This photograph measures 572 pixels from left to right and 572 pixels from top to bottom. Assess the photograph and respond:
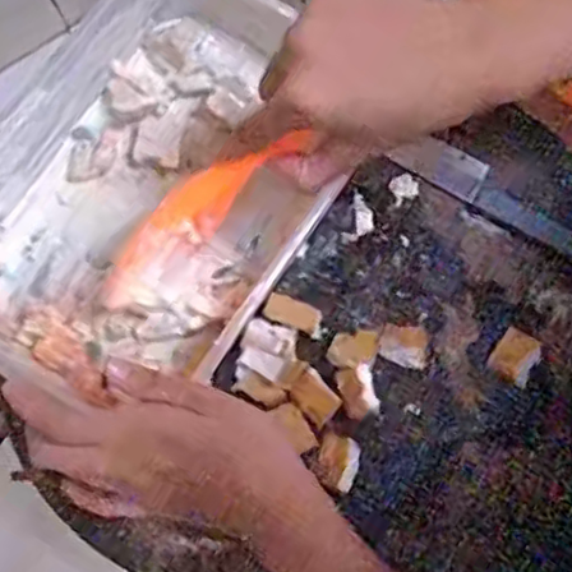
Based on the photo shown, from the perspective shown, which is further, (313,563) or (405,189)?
(405,189)

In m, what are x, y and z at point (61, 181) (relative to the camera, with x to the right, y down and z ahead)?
(-0.135, -0.064, 0.497)

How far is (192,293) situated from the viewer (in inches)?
17.87

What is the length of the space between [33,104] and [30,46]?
46.3 cm

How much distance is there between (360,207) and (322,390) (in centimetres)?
11.5

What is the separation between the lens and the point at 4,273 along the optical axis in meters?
0.48

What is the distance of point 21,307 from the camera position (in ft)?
1.56

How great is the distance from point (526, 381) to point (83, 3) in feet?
2.11

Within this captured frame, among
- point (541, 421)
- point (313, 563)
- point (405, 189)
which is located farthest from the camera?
point (405, 189)

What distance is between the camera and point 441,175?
0.49 metres

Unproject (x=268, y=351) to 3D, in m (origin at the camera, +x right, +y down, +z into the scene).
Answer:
(-0.009, 0.036, 0.448)

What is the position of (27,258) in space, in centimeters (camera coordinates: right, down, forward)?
(-15.1, -1.7, 48.6)

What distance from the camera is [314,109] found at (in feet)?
1.05

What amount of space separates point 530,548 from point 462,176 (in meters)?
0.21

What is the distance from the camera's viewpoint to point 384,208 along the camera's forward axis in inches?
19.26

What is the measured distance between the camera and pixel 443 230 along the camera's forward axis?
0.48m

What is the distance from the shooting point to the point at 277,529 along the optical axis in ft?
1.24

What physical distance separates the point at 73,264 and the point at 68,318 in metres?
0.04

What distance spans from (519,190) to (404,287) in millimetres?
93

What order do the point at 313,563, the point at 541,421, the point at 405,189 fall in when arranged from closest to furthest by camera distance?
the point at 313,563, the point at 541,421, the point at 405,189

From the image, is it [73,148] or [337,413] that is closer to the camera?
[337,413]

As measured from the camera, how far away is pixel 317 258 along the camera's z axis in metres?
0.48
